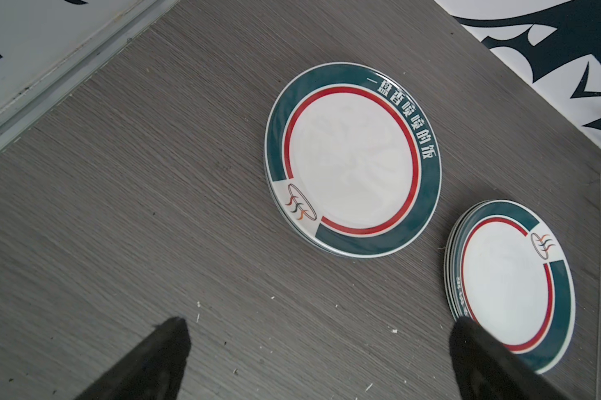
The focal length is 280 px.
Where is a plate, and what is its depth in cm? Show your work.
Pixel: (353, 170)
Edges: (352, 63), (352, 256)
Size in the image = 256 − 63 = 193 px
Real size ≈ 19.9 cm
Depth = focal length × real size ÷ size in the image = 280 × 19.9 ÷ 193 = 28.9 cm
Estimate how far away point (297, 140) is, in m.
0.289
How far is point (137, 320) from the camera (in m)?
0.242
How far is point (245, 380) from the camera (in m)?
0.254
